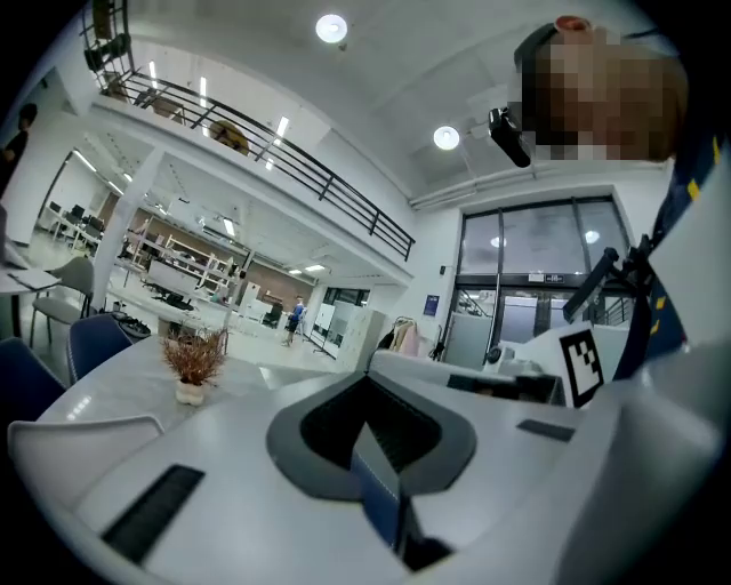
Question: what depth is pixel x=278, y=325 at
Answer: 552.5 centimeters, roughly.

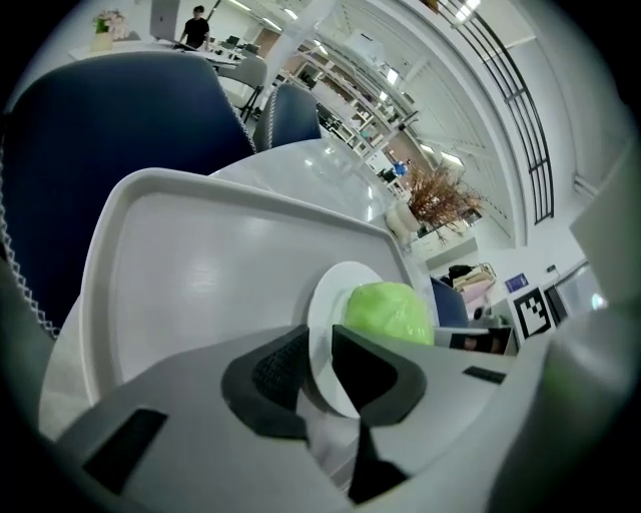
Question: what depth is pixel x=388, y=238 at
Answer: 30.5 centimeters, roughly.

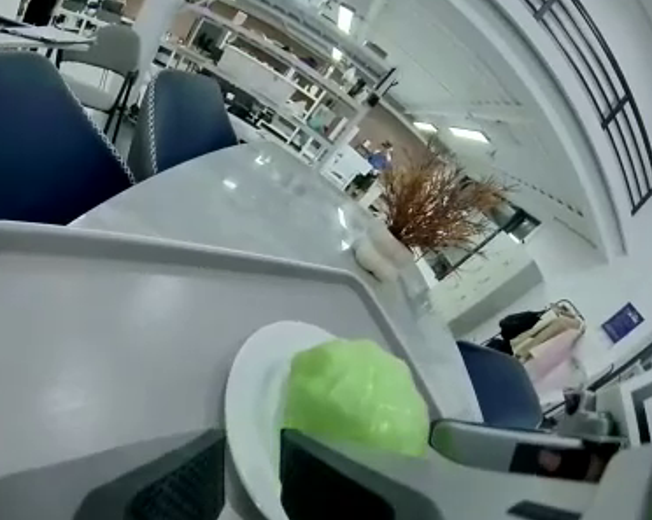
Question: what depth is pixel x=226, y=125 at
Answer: 64.5 centimeters, roughly.

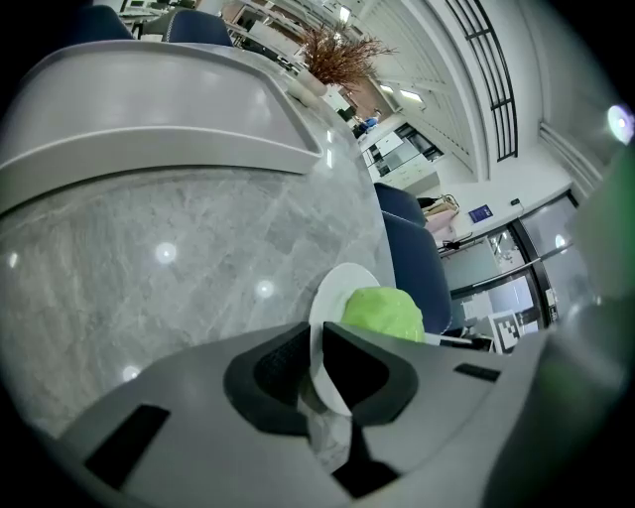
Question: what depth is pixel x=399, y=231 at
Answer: 38.4 centimeters, roughly.

